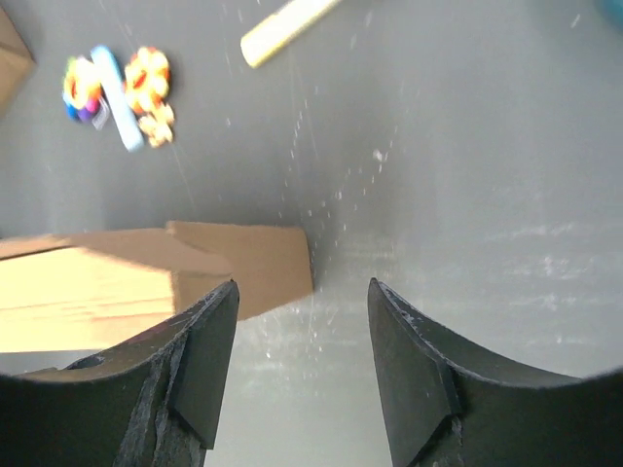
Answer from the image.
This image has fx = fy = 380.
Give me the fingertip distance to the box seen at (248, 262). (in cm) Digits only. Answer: 11.9
